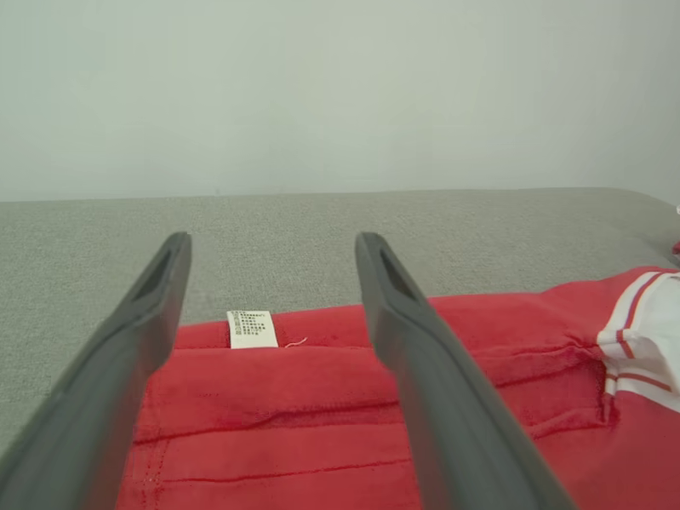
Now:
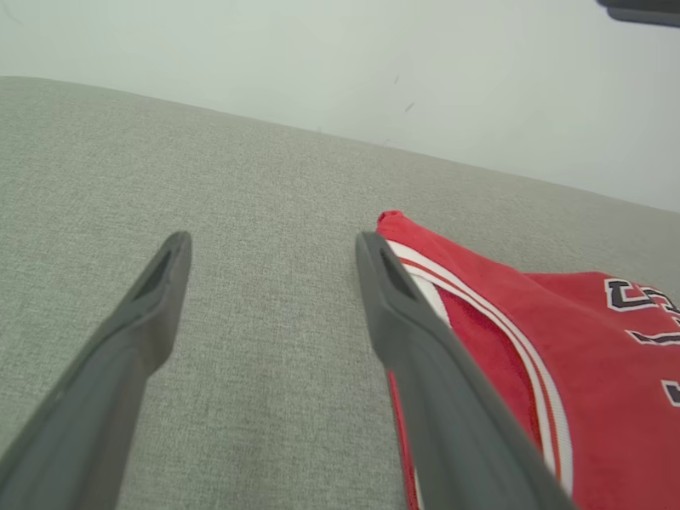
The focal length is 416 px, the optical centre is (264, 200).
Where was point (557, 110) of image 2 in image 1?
[425, 121]
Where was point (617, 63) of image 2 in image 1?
[463, 70]
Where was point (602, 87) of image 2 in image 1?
[456, 93]
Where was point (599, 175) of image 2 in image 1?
[479, 168]
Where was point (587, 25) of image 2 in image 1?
[428, 44]
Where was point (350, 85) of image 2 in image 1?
[233, 141]
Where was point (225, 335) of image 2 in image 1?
hidden
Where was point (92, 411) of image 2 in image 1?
on the gripper
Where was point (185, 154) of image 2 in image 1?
[58, 262]
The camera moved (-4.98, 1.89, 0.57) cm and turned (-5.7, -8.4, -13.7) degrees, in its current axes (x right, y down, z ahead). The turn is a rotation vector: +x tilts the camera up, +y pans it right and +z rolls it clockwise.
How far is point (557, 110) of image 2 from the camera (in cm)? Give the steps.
In image 1: (425, 121)
Lens distortion: too large to triangulate
Estimated depth ~ 58.7 cm
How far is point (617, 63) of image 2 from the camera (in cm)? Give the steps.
In image 1: (463, 70)
Lens distortion: too large to triangulate
Estimated depth ~ 54.7 cm
